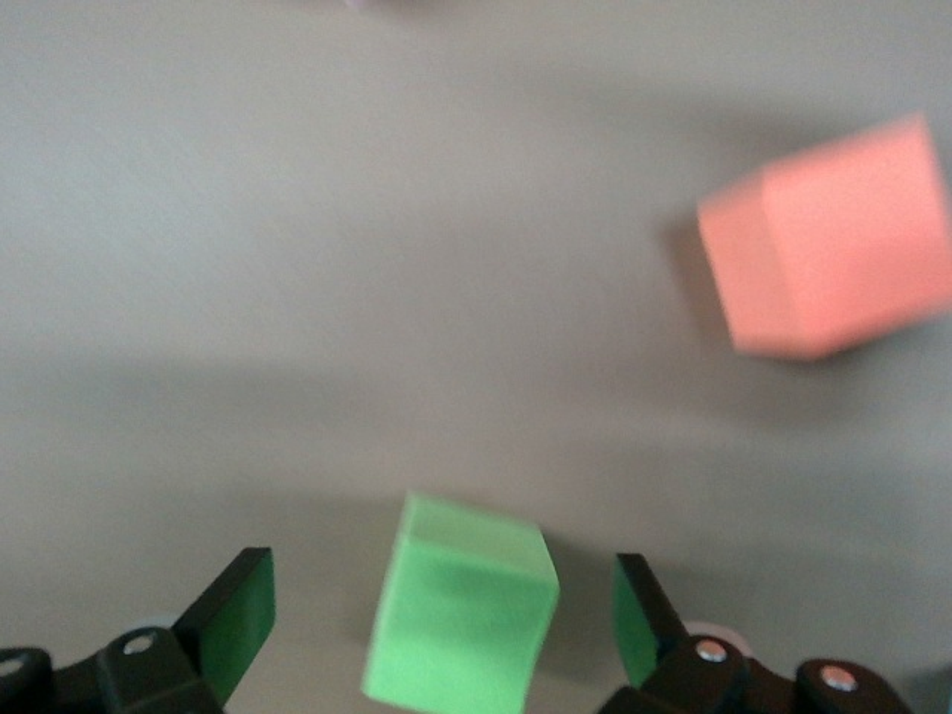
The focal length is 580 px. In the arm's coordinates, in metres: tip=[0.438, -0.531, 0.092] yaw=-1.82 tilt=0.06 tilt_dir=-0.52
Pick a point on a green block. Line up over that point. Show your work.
Green block: at (470, 588)
Where the gripper would land: (455, 493)
Offset right in the picture ~ 0.007 m
Offset up in the picture ~ -0.019 m
Picture right, in the arm's axes = (cos(yaw), sin(yaw)) = (cos(-1.82), sin(-1.82)) = (-0.247, -0.969)
Picture up, in the arm's axes = (-sin(yaw), cos(yaw)) = (0.969, -0.247)
Move = offset right * picture right + offset up * picture up = 0.007 * (-0.247, -0.969) + (-0.019) * (0.969, -0.247) = (-0.020, -0.002) m
Goal = tip + move = (0.438, -0.531) + (-0.020, -0.002) = (0.418, -0.533) m
Length of the move = sqrt((-0.020)**2 + (-0.002)**2) = 0.02010 m
Lined up before moving (within 0.02 m)? 0.02010 >= 0.02, so no
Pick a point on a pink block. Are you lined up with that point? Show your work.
Pink block: at (827, 246)
Where the gripper would land: (455, 493)
Offset right in the picture ~ 0.132 m
Offset up in the picture ~ 0.098 m
Picture right, in the arm's axes = (cos(yaw), sin(yaw)) = (cos(-1.82), sin(-1.82)) = (-0.247, -0.969)
Picture up, in the arm's axes = (-sin(yaw), cos(yaw)) = (0.969, -0.247)
Move = offset right * picture right + offset up * picture up = 0.132 * (-0.247, -0.969) + 0.098 * (0.969, -0.247) = (0.062, -0.152) m
Goal = tip + move = (0.438, -0.531) + (0.062, -0.152) = (0.500, -0.683) m
Length of the move = sqrt(0.062**2 + (-0.152)**2) = 0.164 m
Lined up (within 0.02 m)? 0.164 >= 0.02, so no
